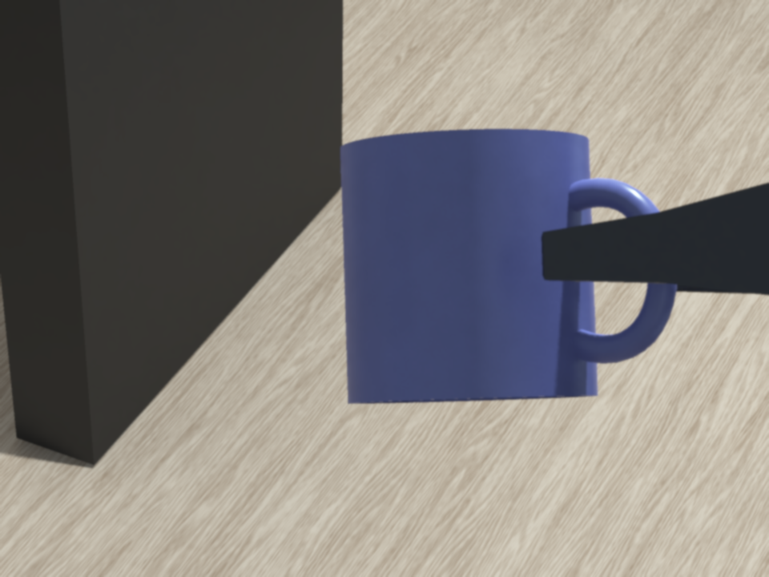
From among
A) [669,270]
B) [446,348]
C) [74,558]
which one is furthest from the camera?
[74,558]

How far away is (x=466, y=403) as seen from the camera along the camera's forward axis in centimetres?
215.2

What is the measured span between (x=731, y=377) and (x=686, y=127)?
406 mm

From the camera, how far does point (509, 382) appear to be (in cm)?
81.8

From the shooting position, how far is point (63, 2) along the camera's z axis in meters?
1.807

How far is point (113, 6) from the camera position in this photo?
1878 millimetres

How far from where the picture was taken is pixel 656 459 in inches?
82.53

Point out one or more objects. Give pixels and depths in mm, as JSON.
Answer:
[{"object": "mug", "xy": [476, 268], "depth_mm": 819}]

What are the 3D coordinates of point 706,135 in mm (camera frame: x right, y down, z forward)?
(329, -156, 2499)

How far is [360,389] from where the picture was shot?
84.1 cm

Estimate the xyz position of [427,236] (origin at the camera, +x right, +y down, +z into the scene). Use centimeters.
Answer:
(1.4, -1.7, 82.2)

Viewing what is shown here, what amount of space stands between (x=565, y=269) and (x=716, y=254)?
0.176 feet

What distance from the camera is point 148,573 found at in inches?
77.76

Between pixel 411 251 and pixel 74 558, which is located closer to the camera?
pixel 411 251

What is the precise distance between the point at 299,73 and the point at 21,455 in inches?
17.24

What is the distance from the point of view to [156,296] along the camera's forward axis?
2.093 meters

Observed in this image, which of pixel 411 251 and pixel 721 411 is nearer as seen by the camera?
pixel 411 251
